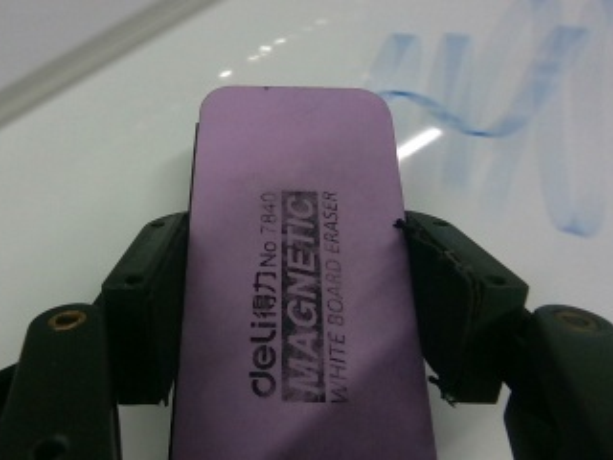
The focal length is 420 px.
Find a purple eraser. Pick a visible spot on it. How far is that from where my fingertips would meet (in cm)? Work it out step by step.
Where the fingertips would meet: at (290, 258), depth ≈ 11.4 cm
Purple eraser: at (301, 388), depth ≈ 7.5 cm
Ahead = object depth - fingertip depth = 7.5 - 11.4 = -3.9 cm
Right of the fingertips ≈ -0.1 cm
Down from the fingertips ≈ 2.1 cm
Total distance = √(ahead² + right² + down²) = √((-3.9)² + (-0.1)² + 2.1²) = 4.4 cm
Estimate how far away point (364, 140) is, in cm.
9.6
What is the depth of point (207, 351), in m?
0.078
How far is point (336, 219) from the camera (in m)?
0.088
